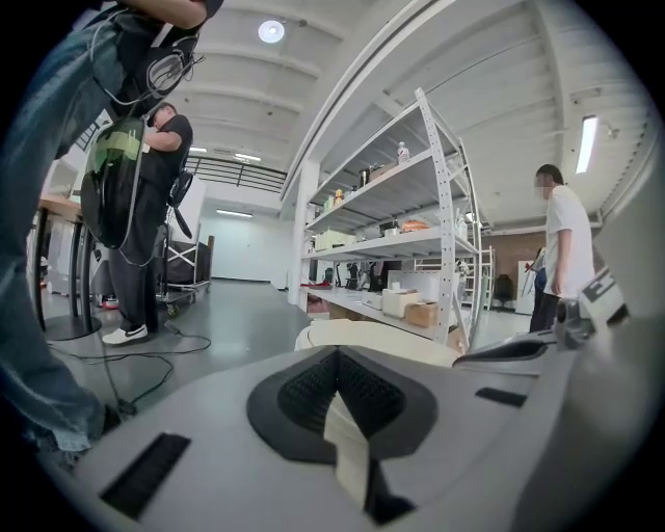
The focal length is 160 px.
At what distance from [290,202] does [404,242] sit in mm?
3700

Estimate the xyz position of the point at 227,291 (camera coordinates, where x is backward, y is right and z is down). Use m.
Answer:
(-2.624, -2.035, 0.471)

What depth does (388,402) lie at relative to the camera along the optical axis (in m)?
0.059

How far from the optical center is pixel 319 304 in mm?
2410

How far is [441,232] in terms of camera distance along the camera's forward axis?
565 millimetres

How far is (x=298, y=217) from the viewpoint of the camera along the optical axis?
7.323 feet

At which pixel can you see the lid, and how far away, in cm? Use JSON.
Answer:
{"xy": [387, 336], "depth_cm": 29.2}

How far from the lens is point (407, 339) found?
264mm

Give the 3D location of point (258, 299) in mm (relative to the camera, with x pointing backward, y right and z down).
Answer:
(-2366, -1231, 537)

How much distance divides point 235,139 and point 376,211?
6509mm

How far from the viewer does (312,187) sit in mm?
2254

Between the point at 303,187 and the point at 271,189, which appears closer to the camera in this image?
the point at 303,187

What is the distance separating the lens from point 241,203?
368.9 cm

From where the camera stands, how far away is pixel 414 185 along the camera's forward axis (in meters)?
0.916

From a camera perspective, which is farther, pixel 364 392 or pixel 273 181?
pixel 273 181

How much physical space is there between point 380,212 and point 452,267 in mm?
1062

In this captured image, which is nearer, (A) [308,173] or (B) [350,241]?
(B) [350,241]

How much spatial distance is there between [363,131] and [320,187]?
1.127m
